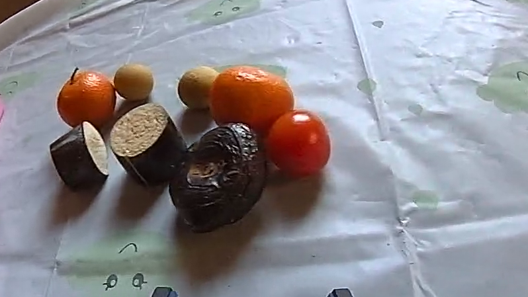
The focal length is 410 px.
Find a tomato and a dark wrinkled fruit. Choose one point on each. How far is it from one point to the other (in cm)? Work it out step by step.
Tomato: pixel (298, 142), depth ≈ 16.7 cm
Dark wrinkled fruit: pixel (217, 176), depth ≈ 16.3 cm
Difference across the image ≈ 3.6 cm
Depth difference = 16.7 - 16.3 = 0.4 cm
Distance = √(difference across the image² + depth difference²) = √(3.6² + 0.4²) = 3.6 cm
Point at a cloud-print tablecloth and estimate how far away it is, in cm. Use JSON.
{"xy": [518, 160], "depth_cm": 15.5}
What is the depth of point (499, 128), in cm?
16.8
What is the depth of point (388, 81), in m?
0.205
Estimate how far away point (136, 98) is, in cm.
24.5
